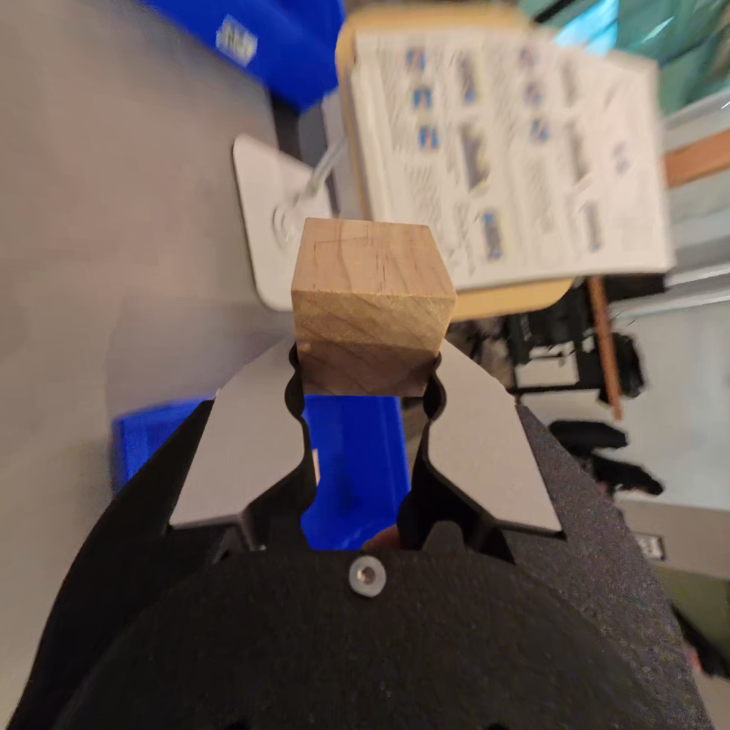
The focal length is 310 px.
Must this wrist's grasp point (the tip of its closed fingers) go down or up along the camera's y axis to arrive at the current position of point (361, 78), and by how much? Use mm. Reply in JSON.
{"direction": "up", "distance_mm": 280}

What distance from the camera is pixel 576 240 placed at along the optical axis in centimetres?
35.5

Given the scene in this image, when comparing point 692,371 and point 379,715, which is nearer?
point 379,715

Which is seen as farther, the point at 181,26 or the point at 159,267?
the point at 181,26

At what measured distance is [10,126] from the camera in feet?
0.776

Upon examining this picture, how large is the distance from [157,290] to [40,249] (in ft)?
0.264

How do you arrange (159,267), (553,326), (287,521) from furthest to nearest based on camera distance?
(553,326), (159,267), (287,521)

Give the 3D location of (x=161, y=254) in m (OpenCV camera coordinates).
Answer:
(-0.205, -0.112, 0.309)

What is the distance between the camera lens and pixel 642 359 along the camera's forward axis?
341.3 centimetres

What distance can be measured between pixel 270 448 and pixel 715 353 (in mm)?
4668

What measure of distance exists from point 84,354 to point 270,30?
0.422 meters

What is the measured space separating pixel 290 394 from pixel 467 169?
1.172 feet

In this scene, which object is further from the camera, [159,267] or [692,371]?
[692,371]

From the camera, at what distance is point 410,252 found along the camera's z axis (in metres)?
0.106

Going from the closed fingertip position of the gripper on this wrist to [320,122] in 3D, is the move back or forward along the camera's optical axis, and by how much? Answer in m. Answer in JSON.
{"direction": "forward", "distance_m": 0.393}

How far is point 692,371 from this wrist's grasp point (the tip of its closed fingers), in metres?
4.588

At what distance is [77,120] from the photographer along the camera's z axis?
26.9 cm

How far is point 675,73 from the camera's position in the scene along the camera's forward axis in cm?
327.2

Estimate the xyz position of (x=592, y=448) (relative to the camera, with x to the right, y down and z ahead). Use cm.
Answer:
(254.4, 93.9, 343.0)

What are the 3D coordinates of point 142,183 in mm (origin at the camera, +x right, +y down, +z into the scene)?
(-220, -180, 303)

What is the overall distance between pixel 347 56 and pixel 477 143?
16.5 centimetres

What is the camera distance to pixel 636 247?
0.396 m

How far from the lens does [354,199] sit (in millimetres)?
587

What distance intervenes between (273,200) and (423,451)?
0.453 meters

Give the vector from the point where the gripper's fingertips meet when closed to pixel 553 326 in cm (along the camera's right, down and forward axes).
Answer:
(155.7, -30.9, 238.9)

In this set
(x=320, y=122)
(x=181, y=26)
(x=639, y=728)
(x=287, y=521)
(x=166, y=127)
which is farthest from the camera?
(x=320, y=122)

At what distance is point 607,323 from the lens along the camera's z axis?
1.231 m
